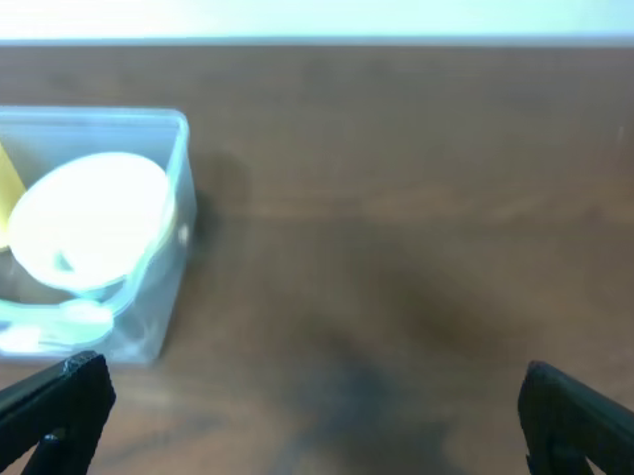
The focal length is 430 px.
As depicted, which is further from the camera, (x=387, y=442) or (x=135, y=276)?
(x=387, y=442)

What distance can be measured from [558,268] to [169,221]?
32.0cm

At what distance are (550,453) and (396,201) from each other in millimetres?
343

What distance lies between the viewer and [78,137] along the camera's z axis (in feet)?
1.147

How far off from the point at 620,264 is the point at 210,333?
1.147ft

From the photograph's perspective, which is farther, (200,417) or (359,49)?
(359,49)

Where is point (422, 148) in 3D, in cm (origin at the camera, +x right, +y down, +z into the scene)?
(11.3, -9.7, 46.6)

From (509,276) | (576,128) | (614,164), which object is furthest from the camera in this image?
(576,128)

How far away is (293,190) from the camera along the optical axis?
42.6cm

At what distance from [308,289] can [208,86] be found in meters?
0.326

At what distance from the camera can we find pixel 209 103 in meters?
0.517

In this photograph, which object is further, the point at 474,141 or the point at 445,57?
the point at 445,57

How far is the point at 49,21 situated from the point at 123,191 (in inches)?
16.72

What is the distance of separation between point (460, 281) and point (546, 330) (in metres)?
0.072

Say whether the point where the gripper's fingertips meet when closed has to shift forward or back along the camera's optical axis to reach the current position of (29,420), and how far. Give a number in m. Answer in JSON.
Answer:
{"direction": "back", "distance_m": 0.025}

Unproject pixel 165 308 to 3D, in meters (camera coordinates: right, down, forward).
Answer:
(-0.113, 0.053, 0.317)

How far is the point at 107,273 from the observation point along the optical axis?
0.286 meters

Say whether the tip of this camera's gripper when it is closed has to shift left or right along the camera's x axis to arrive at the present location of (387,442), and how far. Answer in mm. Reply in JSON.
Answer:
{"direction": "right", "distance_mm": 48}

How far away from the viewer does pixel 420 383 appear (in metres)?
0.307

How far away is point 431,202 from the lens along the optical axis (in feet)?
1.363

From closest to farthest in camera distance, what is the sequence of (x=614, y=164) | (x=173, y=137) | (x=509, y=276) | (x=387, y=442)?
(x=387, y=442) → (x=173, y=137) → (x=509, y=276) → (x=614, y=164)

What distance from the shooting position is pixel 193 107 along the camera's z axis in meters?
0.511

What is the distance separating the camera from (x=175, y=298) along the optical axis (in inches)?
13.47

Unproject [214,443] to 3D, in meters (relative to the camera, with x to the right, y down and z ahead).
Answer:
(-0.068, 0.136, 0.281)

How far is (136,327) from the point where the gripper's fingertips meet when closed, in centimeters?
20.8

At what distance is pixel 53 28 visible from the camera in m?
0.583

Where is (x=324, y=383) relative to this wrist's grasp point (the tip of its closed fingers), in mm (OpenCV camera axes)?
(7, 70, 212)
